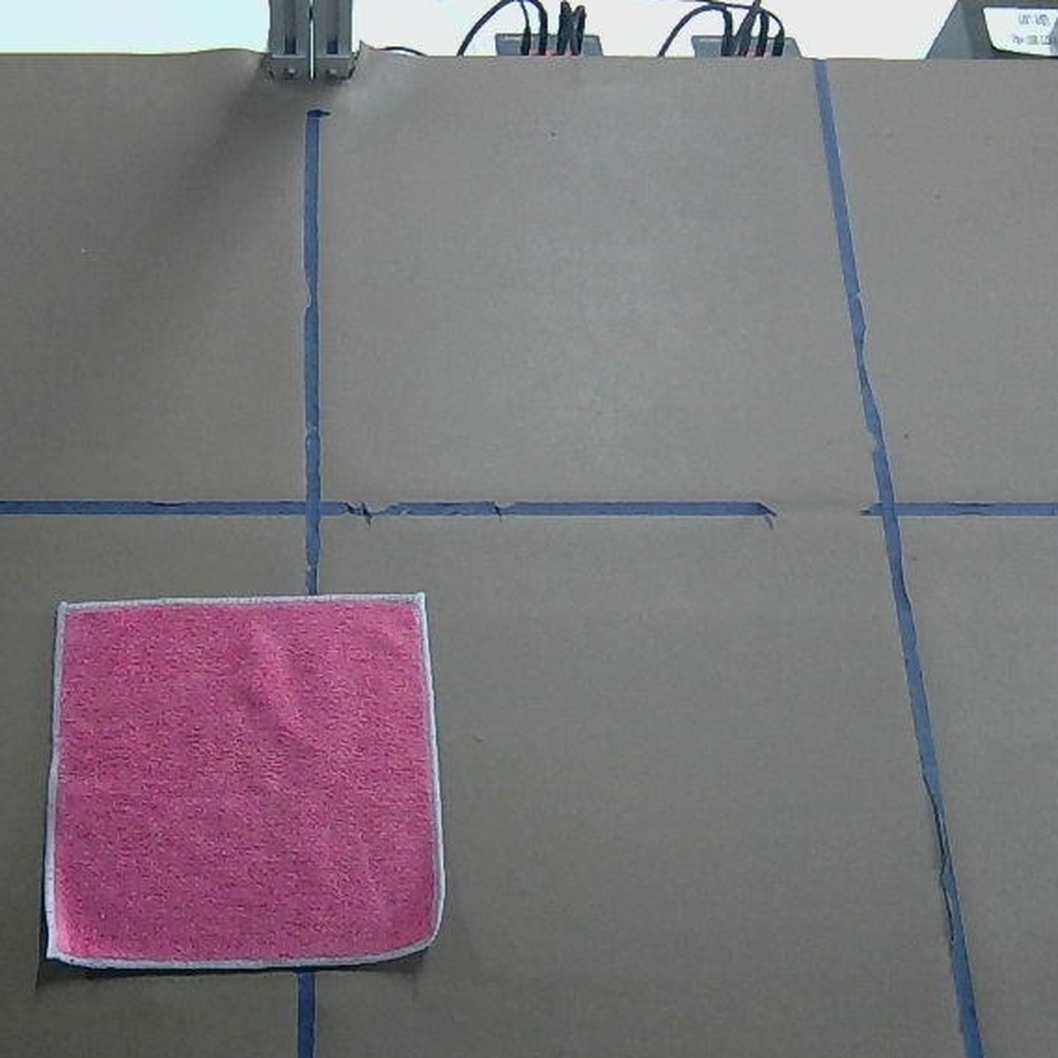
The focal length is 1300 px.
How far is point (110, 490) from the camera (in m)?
0.90
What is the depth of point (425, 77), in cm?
103.2
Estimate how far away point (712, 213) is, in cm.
98.4
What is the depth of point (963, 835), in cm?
82.1
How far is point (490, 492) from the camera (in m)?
0.90
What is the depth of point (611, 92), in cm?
102.8
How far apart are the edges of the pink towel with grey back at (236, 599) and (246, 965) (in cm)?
23.9
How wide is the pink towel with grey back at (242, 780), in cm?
24.7
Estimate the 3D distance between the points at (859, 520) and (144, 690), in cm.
50.0
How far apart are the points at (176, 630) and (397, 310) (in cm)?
29.9
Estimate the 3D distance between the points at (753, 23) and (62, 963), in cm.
96.4
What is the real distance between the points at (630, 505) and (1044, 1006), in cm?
40.4
